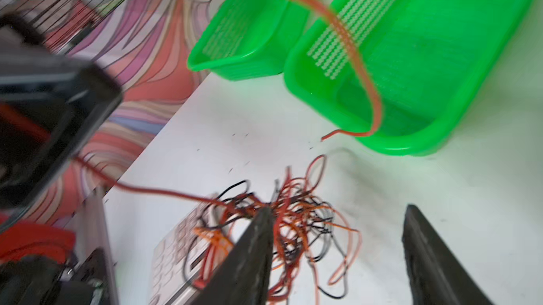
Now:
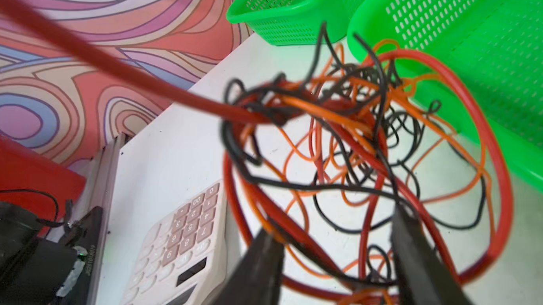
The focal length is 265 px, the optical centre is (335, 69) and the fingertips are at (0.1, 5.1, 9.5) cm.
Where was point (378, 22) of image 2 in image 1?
[303, 61]
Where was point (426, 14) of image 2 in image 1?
[337, 49]
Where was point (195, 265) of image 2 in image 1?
[201, 253]
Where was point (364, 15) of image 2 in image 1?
[293, 59]
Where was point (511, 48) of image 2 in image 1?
[389, 64]
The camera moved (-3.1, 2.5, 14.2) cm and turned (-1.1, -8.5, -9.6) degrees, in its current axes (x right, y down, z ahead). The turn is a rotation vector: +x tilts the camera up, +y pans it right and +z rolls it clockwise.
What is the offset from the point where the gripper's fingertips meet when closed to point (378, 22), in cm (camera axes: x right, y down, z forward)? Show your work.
Match in image 1: (303, 61)
Lens distortion: small
Corrected for the turn = (303, 61) rotated by (1.1, 8.5, 9.6) degrees = (344, 54)
Shift in x = 344 - 378 = -34 px
Pixels from centre = 344 - 335 = 9 px
Depth = (focal length · move right - pixels from centre · move ahead) / shift = (265 · (-3.1) - 9 · 14.2) / (-34) = (-821.5 - 127.8) / (-34) = -949.3 / (-34) = 27.9 cm
Right of the camera ≈ 4.6 cm
Down from the camera ≈ -4.7 cm
Offset = (right, down, depth) - fingertips = (4.6, -4.7, 27.9) - (0.1, 5.1, 9.5) = (4.5, -9.8, 18.4) cm
Between the fingers? no
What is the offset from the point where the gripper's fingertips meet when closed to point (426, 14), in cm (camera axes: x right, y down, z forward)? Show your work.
Match in image 1: (337, 49)
Lens distortion: small
Corrected for the turn = (337, 49) rotated by (1.1, 8.5, 9.6) degrees = (380, 48)
Shift in x = 380 - 426 = -46 px
Pixels from centre = 380 - 335 = 45 px
Depth = (focal length · move right - pixels from centre · move ahead) / shift = (265 · (-3.1) - 45 · 14.2) / (-46) = (-821.5 - 639) / (-46) = -1460.5 / (-46) = 31.8 cm
Right of the camera ≈ 10.9 cm
Down from the camera ≈ -6.1 cm
Offset = (right, down, depth) - fingertips = (10.9, -6.1, 31.8) - (0.1, 5.1, 9.5) = (10.8, -11.2, 22.3) cm
Between the fingers? no
